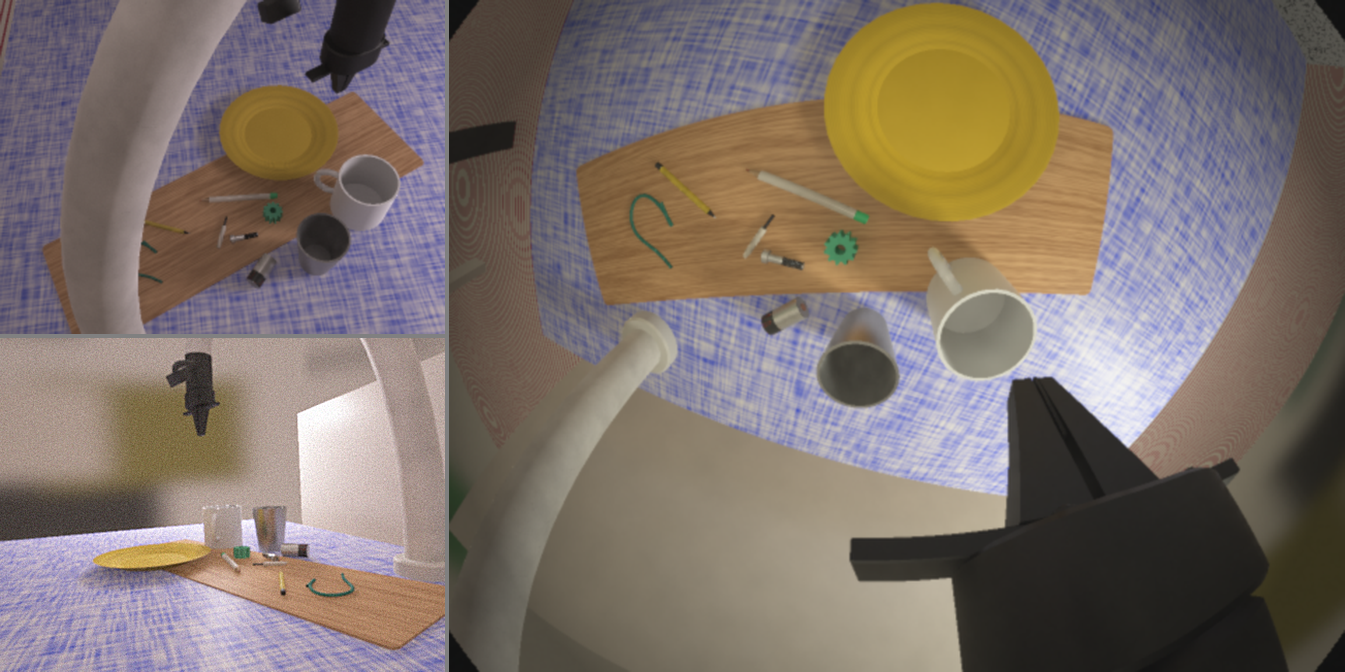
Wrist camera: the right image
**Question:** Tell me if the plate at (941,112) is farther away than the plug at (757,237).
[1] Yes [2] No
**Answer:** [2]

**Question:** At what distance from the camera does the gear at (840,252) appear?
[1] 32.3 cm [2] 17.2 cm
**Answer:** [1]

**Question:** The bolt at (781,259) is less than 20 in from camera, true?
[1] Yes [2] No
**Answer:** [1]

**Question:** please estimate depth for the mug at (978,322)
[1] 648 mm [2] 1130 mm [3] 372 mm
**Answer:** [3]

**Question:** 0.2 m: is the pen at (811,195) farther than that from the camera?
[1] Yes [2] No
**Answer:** [1]

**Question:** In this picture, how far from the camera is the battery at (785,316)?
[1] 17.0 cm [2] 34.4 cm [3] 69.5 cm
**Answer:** [2]

